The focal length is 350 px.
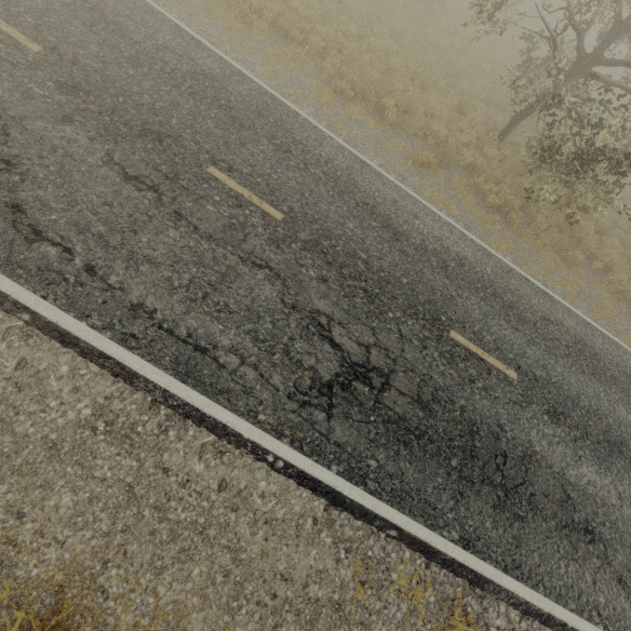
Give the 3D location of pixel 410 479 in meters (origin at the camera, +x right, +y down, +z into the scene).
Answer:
(1.47, 2.53, 5.40)

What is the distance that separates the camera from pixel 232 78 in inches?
318

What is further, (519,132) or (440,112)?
(519,132)

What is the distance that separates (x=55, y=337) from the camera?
442cm

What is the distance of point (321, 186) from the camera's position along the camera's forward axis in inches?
296

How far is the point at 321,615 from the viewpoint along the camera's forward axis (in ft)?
14.2

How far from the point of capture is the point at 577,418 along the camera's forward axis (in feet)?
24.6

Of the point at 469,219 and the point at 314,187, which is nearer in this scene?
the point at 314,187

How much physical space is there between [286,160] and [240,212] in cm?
204

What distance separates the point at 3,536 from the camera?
354 centimetres

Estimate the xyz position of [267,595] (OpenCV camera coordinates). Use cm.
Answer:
(-58, 336, 421)

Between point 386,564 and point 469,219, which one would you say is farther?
point 469,219

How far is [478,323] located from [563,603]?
15.9 feet

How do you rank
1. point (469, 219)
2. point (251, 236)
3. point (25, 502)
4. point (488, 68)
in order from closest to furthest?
point (25, 502) → point (251, 236) → point (469, 219) → point (488, 68)

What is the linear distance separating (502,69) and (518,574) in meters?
21.2

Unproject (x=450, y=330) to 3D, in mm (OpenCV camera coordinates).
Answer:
(2768, 292, 7119)

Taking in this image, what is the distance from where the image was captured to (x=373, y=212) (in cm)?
788

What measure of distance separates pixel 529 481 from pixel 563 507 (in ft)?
2.65

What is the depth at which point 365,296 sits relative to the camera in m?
6.59

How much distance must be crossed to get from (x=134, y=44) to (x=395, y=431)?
30.2 feet

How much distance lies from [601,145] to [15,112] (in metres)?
12.7

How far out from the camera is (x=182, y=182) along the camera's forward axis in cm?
604

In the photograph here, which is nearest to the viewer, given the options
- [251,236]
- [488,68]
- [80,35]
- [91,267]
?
[91,267]
